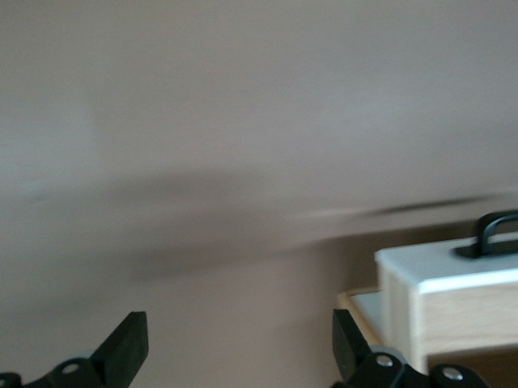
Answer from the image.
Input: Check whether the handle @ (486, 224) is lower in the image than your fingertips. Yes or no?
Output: No.
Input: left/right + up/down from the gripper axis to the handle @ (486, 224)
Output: Right by 22.0 centimeters and up by 2.6 centimeters.
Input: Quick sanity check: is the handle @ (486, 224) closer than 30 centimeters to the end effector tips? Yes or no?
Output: Yes.
